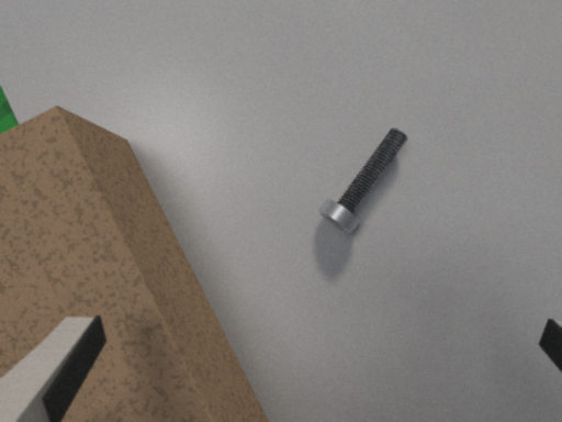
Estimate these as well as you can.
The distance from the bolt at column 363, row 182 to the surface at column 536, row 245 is 3.0 inches.
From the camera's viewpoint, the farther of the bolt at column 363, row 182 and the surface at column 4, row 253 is the bolt at column 363, row 182.
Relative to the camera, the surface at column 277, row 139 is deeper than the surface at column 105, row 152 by 1.2 inches.
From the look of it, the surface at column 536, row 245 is 6.0 inches from the camera.
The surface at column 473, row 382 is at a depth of 6.0 inches.
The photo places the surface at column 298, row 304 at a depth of 6.1 inches.
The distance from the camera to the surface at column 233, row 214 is 6.1 inches.
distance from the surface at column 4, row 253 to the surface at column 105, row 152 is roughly 1.6 inches
